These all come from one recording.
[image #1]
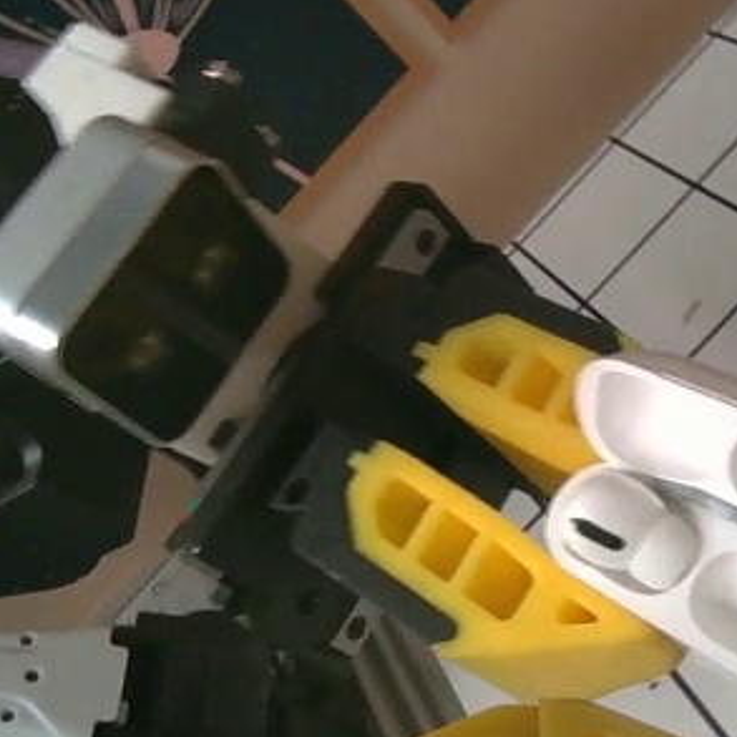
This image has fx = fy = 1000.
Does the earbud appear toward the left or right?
right
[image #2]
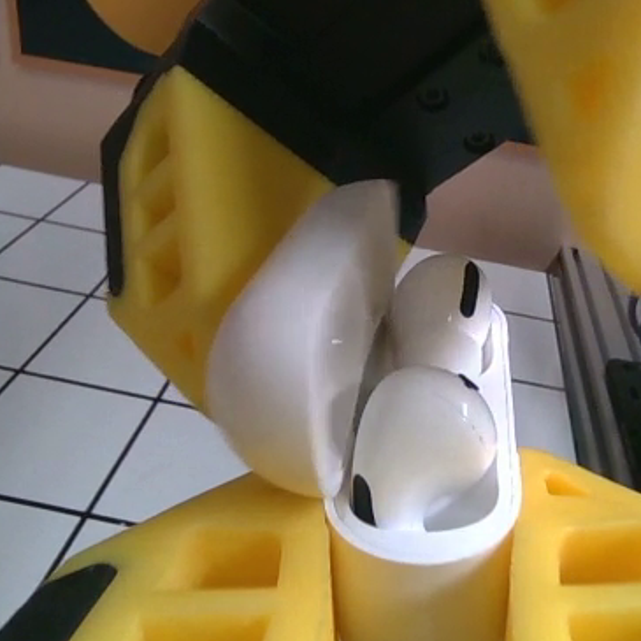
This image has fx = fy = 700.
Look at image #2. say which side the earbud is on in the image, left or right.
right
